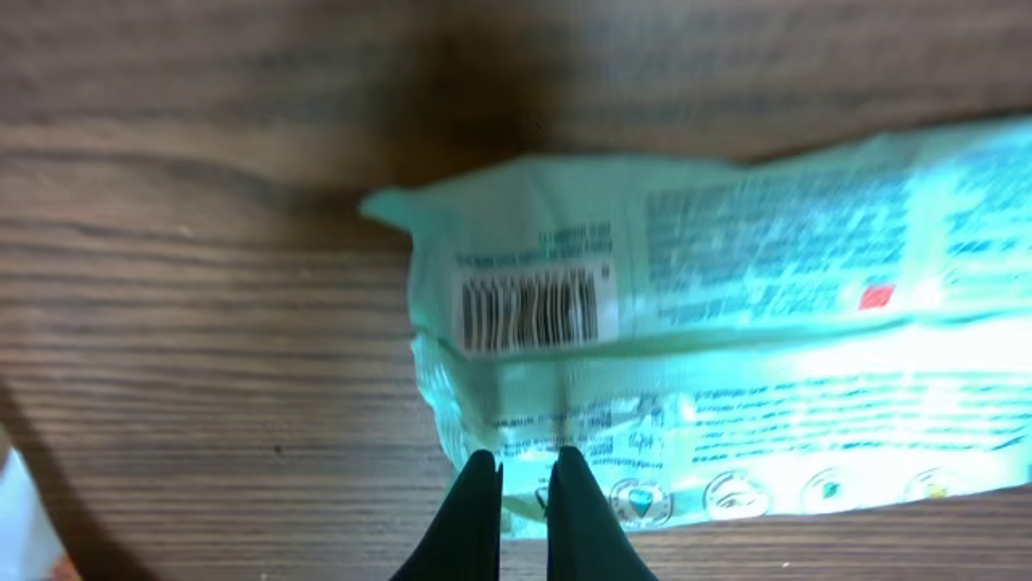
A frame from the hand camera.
Input: Suppose the image is mirrored so that its left and right trade places. Is the packet at 682,313 then on the left or right side?
Output: left
Input: Which way, left or right, should you tell someone standing behind the camera and facing the same way to turn so the packet at 682,313 is straight ahead?
Output: right
